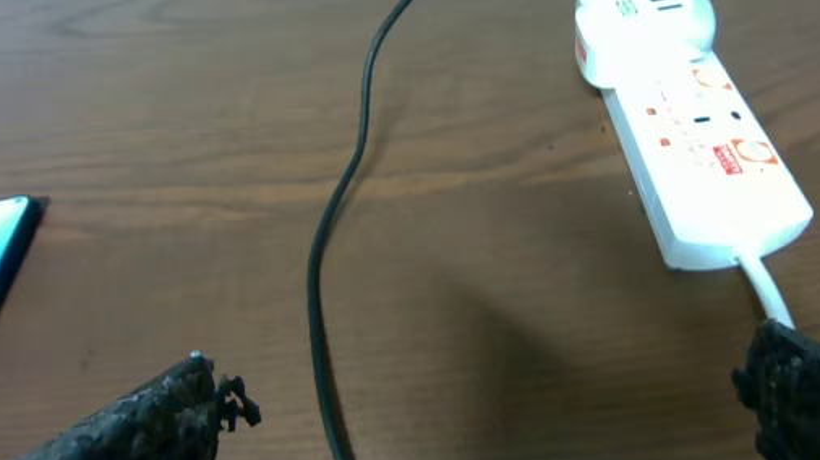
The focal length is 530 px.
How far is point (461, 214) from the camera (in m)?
0.274
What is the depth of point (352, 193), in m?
0.293
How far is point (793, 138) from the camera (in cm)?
27.7
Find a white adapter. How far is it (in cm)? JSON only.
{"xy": [720, 193], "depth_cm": 22.9}
